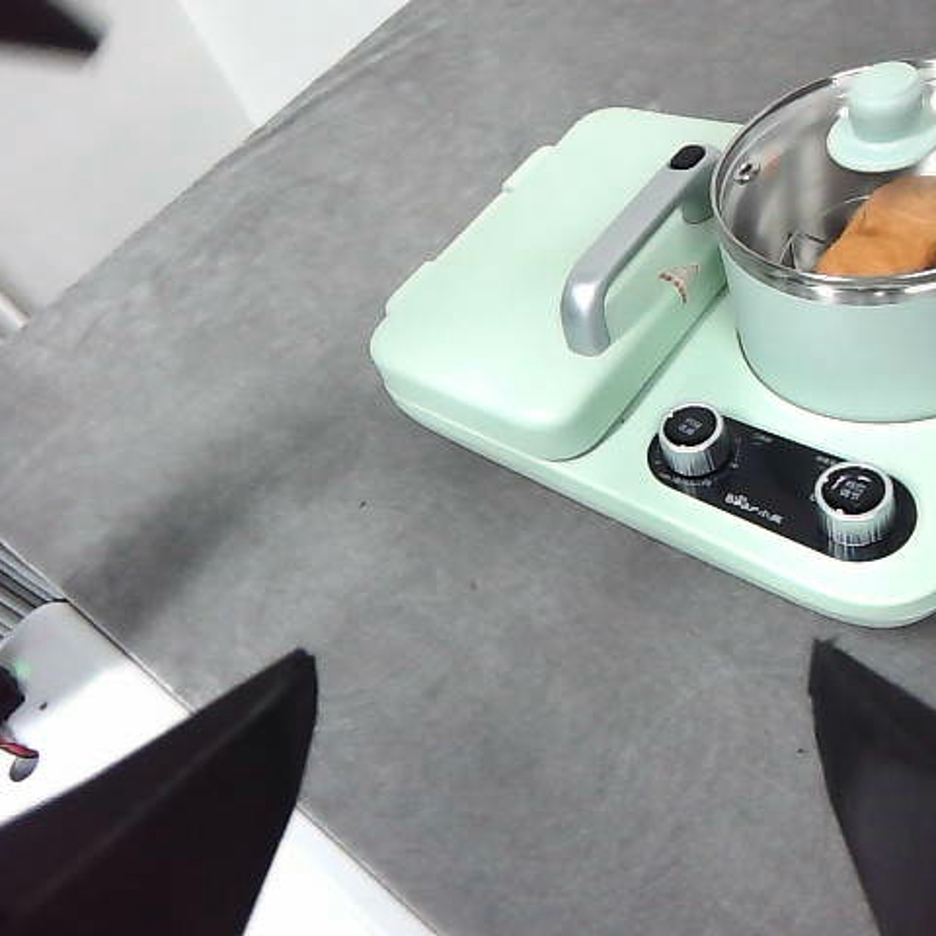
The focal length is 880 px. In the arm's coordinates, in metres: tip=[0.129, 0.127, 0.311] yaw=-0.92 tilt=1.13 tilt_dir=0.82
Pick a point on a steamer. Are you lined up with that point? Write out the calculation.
Steamer: at (890, 293)
Going straight down, the gripper lands: below the image
Offset right in the image ≈ 0.090 m
Offset up in the image ≈ 0.236 m
Image right, in the arm's axes = (cos(yaw), sin(yaw)) = (cos(-0.92), sin(-0.92)) = (0.606, -0.796)
Image up, in the arm's axes = (-sin(yaw), cos(yaw)) = (0.796, 0.606)
Move = offset right · image right + offset up · image up = 0.090 · (0.606, -0.796) + 0.236 · (0.796, 0.606) = (0.242, 0.071) m
Target = tip + move = (0.129, 0.127) + (0.242, 0.071) = (0.371, 0.198) m
Length of the move = √(0.242² + 0.071²) = 0.252 m
Lined up (within 0.02 m)? 0.252 ≥ 0.02, so no
